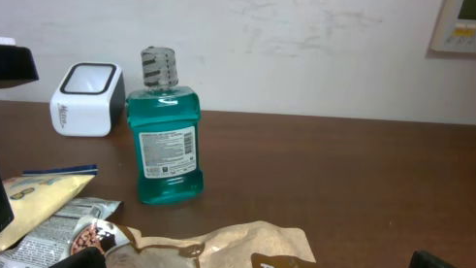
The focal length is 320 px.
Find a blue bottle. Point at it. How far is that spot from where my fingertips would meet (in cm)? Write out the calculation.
Where the fingertips would meet: at (254, 265), depth: about 9.5 cm
Blue bottle: at (164, 105), depth: about 31.6 cm
Ahead = object depth - fingertip depth = 31.6 - 9.5 = 22.1 cm
Right of the fingertips: about -9.1 cm
Down from the fingertips: about -7.9 cm
Straight-line distance = sqrt(ahead^2 + right^2 + down^2) = sqrt(22.1^2 + (-9.1)^2 + (-7.9)^2) = 25.2 cm
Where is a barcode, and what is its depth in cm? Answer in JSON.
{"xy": [190, 134], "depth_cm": 34.5}
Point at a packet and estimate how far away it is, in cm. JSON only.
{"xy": [39, 190], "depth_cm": 29.5}
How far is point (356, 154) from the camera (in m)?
0.509
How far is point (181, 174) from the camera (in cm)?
36.1
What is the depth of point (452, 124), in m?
0.650
